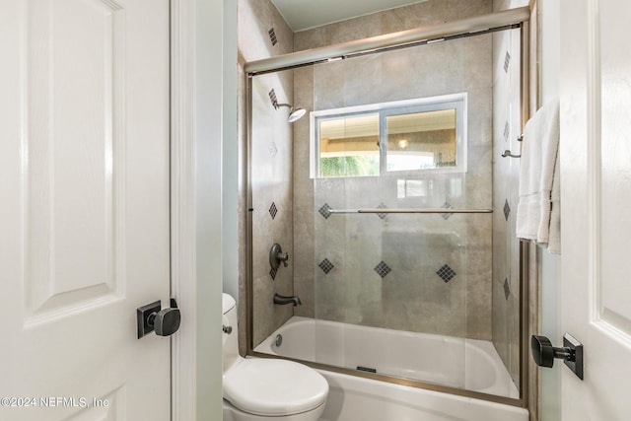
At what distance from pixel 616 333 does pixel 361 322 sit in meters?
1.73

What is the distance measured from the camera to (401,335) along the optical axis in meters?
1.96

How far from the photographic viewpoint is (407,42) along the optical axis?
1.56 meters

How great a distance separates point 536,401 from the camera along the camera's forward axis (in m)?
1.22

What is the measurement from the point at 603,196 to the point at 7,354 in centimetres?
89

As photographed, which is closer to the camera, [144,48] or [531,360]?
[144,48]

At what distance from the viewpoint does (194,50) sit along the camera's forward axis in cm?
70

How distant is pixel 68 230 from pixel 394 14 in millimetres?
2379

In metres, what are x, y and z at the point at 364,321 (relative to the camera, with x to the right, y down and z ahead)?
(0.34, 0.78, 2.02)

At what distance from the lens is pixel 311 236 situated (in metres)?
2.18

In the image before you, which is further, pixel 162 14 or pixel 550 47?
pixel 550 47

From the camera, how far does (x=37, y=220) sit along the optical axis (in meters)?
0.45

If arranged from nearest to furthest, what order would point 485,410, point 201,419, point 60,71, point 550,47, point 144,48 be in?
point 60,71 → point 144,48 → point 201,419 → point 550,47 → point 485,410

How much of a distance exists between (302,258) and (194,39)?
170 cm

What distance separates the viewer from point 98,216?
1.76 ft

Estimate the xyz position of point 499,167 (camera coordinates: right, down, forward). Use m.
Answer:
(1.07, -0.25, 1.68)

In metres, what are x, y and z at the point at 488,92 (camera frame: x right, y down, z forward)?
(1.07, -0.74, 1.79)

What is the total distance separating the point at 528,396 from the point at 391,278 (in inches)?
35.3

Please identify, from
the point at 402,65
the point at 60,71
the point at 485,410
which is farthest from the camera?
the point at 402,65

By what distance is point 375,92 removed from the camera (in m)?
1.96

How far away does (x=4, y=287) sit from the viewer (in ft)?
1.34

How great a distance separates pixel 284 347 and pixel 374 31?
7.79ft

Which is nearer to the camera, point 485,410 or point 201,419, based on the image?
point 201,419
